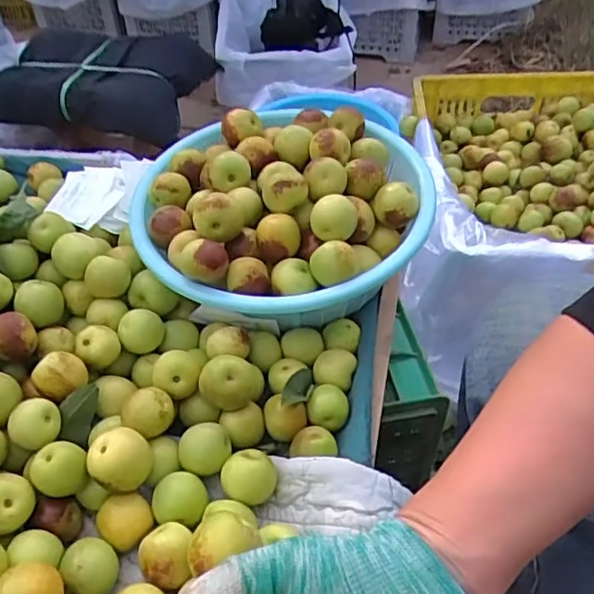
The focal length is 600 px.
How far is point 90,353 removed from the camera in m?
0.463

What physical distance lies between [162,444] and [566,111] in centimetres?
95.7

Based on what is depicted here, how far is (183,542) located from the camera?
375 millimetres

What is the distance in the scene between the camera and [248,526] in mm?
359

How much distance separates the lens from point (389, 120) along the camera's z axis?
1.123 m

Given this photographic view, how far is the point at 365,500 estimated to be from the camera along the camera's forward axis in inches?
15.36

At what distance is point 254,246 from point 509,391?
0.252 m

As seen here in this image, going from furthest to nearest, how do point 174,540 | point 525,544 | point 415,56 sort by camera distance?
point 415,56 > point 174,540 > point 525,544

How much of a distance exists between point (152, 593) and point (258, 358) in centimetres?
19.5

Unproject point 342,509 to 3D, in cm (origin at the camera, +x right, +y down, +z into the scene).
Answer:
(3.0, 13.9, 39.0)

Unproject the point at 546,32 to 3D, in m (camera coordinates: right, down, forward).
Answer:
(0.762, -0.806, 1.826)

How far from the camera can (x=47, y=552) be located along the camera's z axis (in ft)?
1.218

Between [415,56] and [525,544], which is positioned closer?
[525,544]

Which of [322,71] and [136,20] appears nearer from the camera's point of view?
[322,71]

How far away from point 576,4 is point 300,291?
186.6 centimetres

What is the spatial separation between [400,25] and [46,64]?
42.84 inches

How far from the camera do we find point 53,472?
38.8 cm

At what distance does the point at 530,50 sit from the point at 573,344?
1.767 meters

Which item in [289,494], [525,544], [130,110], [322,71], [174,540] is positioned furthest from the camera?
[322,71]

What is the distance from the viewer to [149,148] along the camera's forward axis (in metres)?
1.134

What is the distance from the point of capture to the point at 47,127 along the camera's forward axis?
1149 mm

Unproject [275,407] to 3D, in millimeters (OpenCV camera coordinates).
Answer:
(-16, 83, 453)

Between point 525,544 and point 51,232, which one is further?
point 51,232
